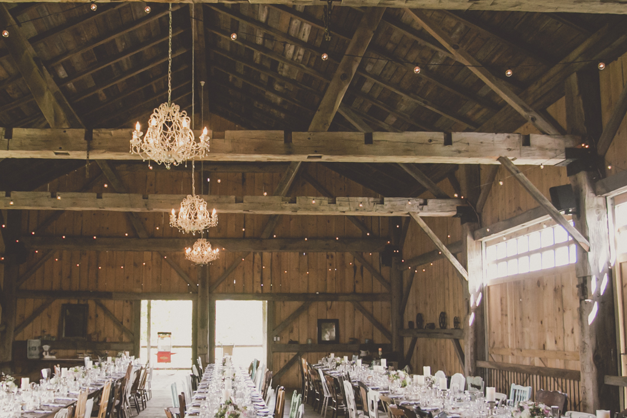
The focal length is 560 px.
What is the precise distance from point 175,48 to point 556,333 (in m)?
8.89

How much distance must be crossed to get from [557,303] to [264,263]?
816 cm

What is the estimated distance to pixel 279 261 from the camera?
15437 mm

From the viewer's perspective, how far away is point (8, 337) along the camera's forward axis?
44.8 ft

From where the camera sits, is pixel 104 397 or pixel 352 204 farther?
pixel 352 204

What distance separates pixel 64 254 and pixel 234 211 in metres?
6.60

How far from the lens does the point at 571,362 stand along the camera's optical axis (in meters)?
8.41

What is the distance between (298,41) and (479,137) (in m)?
3.70

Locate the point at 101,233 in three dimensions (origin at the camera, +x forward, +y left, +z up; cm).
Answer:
(1458, 573, -65)

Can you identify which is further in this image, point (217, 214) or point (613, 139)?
point (217, 214)

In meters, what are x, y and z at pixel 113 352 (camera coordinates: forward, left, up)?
(14.19, 5.39, -3.83)

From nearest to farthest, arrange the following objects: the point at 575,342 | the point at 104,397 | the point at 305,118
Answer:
the point at 104,397 < the point at 575,342 < the point at 305,118

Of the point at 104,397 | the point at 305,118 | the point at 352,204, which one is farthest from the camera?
the point at 305,118

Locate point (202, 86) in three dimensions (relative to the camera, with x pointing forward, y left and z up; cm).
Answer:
(1093, 217, 231)

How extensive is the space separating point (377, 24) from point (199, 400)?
505cm

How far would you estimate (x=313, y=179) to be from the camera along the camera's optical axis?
49.9 feet

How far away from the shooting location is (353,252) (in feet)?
50.2

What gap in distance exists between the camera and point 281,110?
45.3ft

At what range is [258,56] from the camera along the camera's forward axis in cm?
1173

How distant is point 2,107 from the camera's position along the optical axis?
10.2 m

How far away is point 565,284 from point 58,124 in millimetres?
7705

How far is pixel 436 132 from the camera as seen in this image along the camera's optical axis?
26.3ft

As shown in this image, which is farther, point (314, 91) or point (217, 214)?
point (217, 214)
